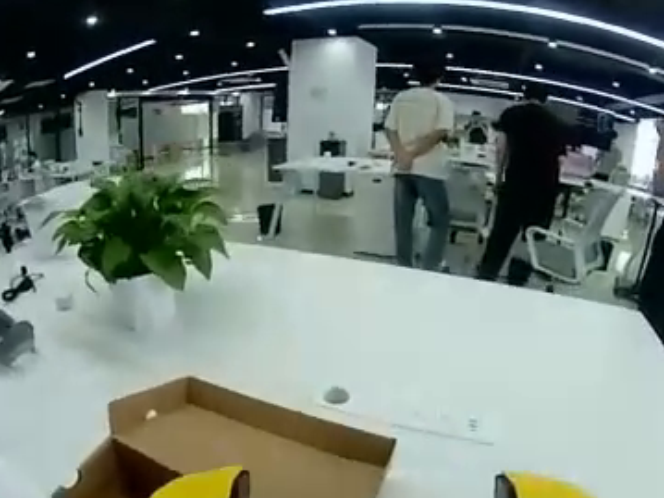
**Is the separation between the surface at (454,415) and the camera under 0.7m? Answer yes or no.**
yes

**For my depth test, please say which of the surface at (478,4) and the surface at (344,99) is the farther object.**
From the camera's viewpoint, the farther of the surface at (478,4) and the surface at (344,99) is the surface at (344,99).

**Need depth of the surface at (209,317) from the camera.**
Seen from the camera, the surface at (209,317) lies at a depth of 0.798m.

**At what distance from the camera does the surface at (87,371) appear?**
The z-distance from the camera to the surface at (87,371) is 0.592m.

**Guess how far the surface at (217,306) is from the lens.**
From the lens, the surface at (217,306) is about 0.847m away.

